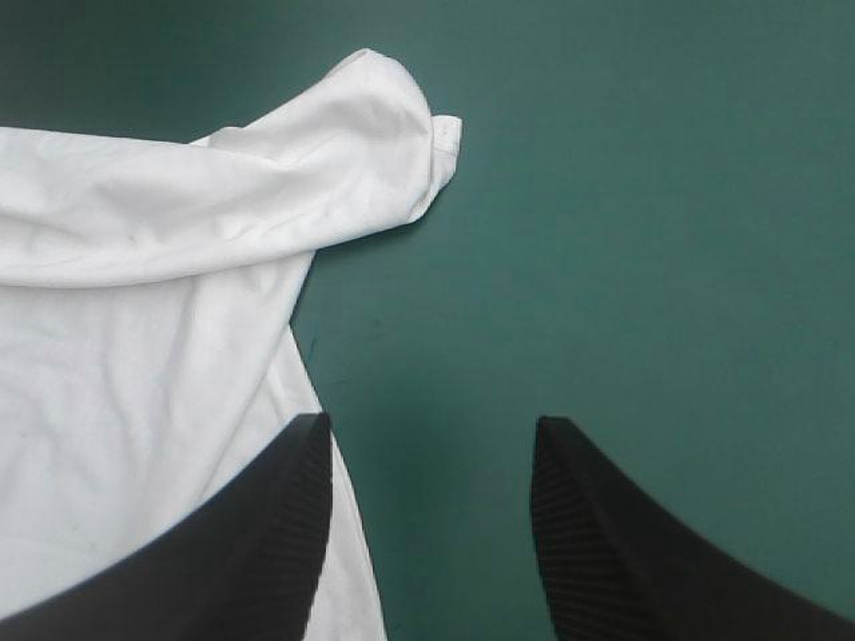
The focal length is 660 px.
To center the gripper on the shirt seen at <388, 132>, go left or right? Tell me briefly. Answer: Left, as far as I can tell.
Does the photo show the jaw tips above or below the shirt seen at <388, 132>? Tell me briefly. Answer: In the photo, the jaw tips are below the shirt seen at <388, 132>.
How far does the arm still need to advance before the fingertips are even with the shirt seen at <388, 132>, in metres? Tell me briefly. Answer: The shirt seen at <388, 132> is 0.280 meters ahead.
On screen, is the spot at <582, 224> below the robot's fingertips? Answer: No.
